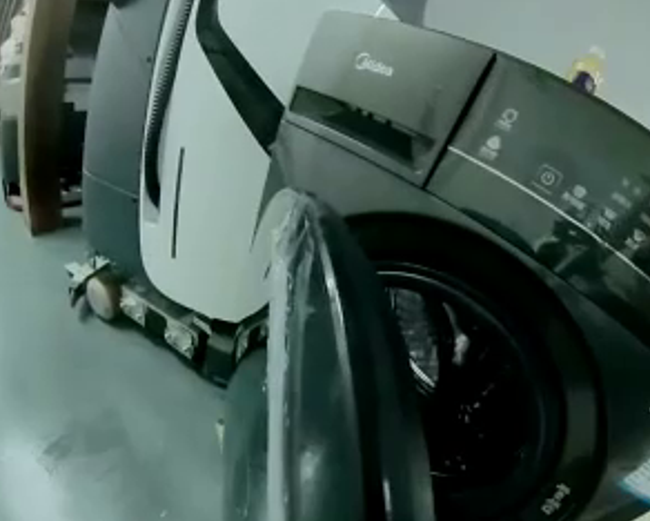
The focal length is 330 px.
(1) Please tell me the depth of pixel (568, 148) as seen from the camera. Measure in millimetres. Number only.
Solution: 224
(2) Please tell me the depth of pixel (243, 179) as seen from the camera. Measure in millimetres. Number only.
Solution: 621
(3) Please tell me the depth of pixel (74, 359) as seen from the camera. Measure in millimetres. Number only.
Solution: 792
